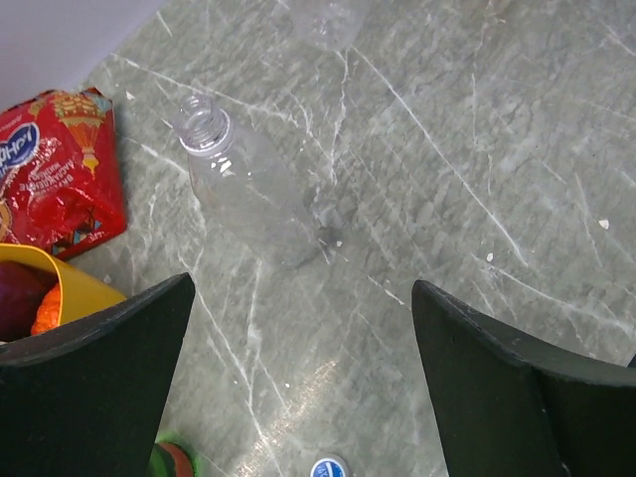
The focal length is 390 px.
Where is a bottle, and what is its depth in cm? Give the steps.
Location: (241, 181)
Edges: (201, 203), (281, 161)
Span in pixels = √((281 − 201)² + (203 − 161)²) = 90 px
Actual span ≈ 6.0 cm
Depth = focal length × actual span ÷ span in pixels = 390 × 6.0 ÷ 90 = 26.0 cm
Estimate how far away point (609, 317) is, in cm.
32.6
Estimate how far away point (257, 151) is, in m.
0.243
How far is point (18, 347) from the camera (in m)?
0.079
